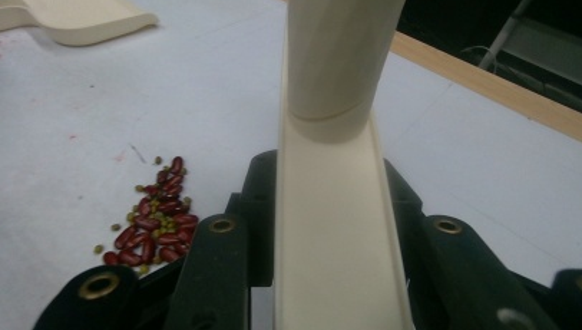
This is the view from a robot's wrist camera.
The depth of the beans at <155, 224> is 7.4 in.
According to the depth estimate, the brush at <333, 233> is 2.9 in from the camera.
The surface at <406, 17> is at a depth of 67.4 in.
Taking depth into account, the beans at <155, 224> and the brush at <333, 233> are 5.8 in apart.
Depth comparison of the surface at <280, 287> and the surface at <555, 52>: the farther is the surface at <555, 52>.
